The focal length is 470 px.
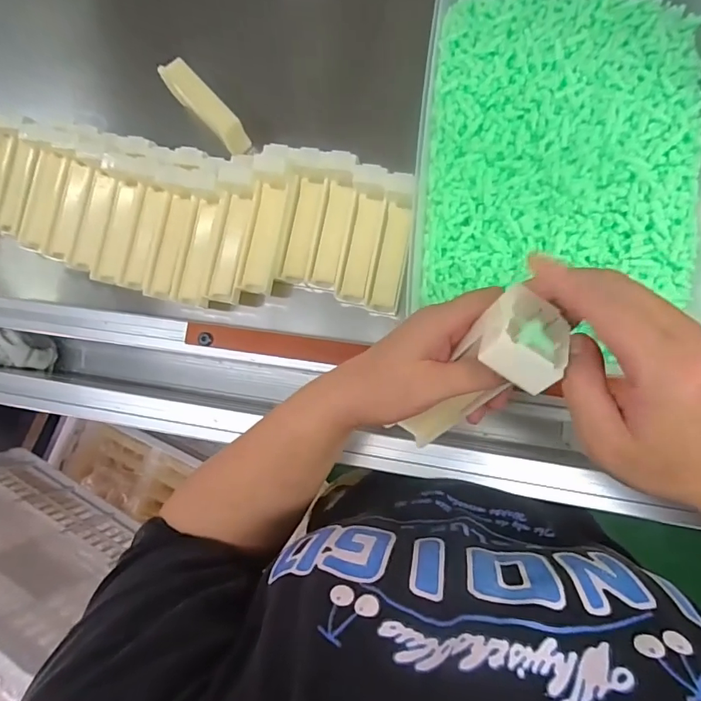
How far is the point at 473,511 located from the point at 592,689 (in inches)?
5.40

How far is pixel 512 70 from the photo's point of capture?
43.3 centimetres

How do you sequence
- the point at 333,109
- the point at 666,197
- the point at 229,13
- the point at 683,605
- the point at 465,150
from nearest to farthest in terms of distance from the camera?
the point at 683,605, the point at 666,197, the point at 465,150, the point at 229,13, the point at 333,109

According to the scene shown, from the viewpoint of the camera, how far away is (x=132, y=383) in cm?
59.1

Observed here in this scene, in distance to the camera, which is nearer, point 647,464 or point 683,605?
point 647,464

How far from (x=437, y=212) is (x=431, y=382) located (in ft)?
0.913

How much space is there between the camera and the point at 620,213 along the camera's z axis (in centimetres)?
41.5

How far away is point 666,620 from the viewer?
22.5 centimetres

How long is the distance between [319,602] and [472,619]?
73 mm

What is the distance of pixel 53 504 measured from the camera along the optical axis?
0.680 m

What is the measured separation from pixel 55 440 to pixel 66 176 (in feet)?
2.025

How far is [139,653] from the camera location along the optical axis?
200 mm

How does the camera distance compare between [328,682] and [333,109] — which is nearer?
[328,682]

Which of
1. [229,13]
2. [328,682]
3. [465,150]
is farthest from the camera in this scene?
[229,13]

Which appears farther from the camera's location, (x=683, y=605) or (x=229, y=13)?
(x=229, y=13)

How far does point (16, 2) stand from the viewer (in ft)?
3.253

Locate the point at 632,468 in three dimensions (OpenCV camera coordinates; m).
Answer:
(0.124, 0.052, 0.206)

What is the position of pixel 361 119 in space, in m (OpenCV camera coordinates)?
(0.052, -1.047, 2.128)

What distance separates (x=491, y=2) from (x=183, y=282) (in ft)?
1.348

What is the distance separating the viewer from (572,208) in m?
0.431

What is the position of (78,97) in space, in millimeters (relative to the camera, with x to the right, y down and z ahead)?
(-663, -616, 1142)

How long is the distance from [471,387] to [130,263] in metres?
0.440

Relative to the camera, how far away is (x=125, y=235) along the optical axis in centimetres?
54.0
